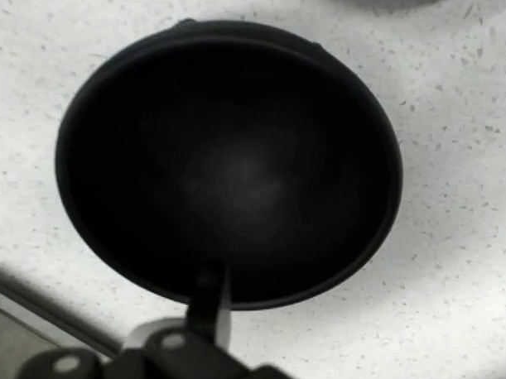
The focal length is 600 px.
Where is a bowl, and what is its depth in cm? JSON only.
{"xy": [240, 176], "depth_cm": 26.5}
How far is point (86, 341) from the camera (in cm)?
33.9
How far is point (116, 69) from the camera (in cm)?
18.5
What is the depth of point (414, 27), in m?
0.239
